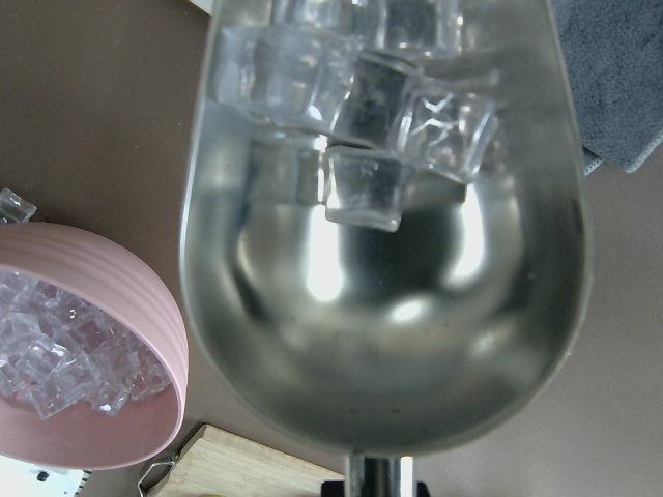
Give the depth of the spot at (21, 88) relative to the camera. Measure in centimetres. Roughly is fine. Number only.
29
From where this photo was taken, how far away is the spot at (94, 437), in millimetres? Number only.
374
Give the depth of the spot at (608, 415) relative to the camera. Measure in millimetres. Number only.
441
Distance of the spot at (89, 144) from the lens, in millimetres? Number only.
310
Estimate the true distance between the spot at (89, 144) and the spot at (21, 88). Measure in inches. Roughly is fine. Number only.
2
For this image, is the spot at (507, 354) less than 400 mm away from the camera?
yes
